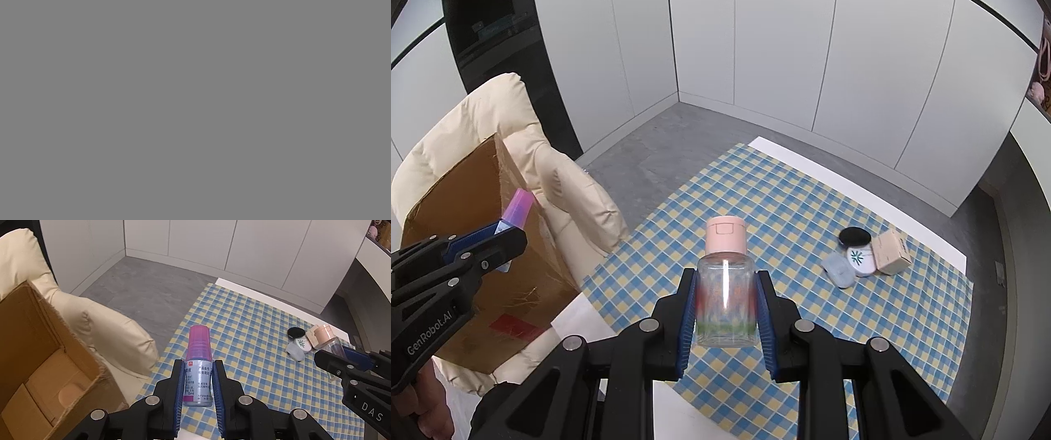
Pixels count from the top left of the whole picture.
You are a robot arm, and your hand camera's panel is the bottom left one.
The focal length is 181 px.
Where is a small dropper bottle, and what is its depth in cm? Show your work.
Position in the image: (198, 371)
Edges: (185, 365), (212, 365)
Span in the image = 212 - 185 = 27 px
Actual span: about 1.7 cm
Distance from the camera = focal length * actual span / span in the image = 181 * 1.7 / 27 = 11.4 cm
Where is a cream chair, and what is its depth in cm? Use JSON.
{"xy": [103, 327], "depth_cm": 33.0}
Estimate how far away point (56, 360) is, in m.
0.343
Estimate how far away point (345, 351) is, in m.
0.146
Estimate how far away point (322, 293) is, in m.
1.162
